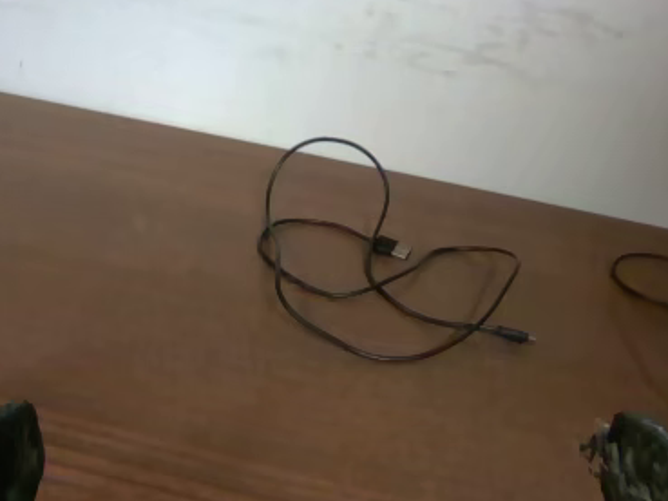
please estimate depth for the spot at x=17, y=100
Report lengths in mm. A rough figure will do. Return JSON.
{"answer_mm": 600}
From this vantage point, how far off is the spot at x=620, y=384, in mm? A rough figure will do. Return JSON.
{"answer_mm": 398}
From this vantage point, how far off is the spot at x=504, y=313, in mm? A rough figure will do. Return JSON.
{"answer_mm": 442}
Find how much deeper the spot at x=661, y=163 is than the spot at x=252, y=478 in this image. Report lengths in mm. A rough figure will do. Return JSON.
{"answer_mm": 317}
